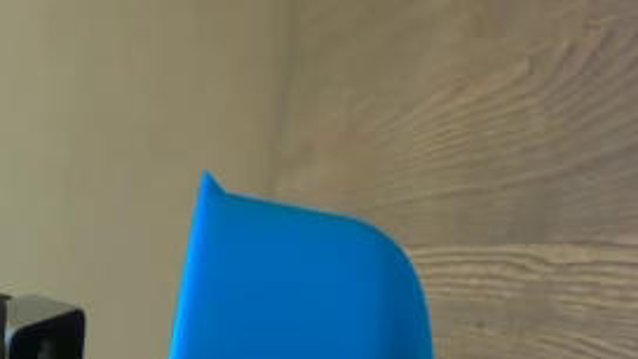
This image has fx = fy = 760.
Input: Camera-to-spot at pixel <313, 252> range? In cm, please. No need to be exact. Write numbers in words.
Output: Thirteen centimetres
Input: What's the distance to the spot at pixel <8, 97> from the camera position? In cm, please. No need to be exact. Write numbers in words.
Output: Seventy-eight centimetres
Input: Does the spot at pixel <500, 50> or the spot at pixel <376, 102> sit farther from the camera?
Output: The spot at pixel <376, 102>
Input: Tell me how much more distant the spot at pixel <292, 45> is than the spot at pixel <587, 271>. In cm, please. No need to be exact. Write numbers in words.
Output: Fifty-two centimetres
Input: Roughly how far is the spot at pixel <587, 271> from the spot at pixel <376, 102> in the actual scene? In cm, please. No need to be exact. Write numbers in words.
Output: Thirty-one centimetres
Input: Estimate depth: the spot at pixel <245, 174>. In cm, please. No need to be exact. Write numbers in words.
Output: Ninety-two centimetres
